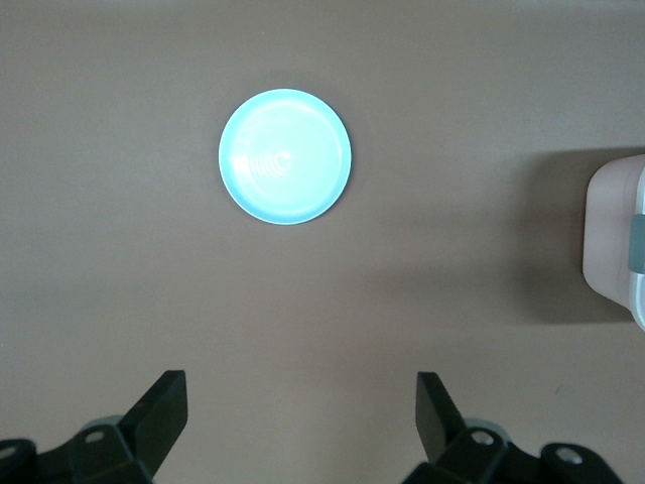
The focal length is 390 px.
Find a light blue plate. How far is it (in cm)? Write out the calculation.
Location: (285, 150)
Opposite edges: (284, 89), (284, 224)
Apparent size = 224 - 89 = 135 px
Actual size ~ 18.6 cm
Distance = focal length * actual size / apparent size = 390 * 18.6 / 135 = 53.7 cm
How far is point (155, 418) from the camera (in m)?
0.124
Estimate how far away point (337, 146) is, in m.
0.550
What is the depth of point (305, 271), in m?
0.587
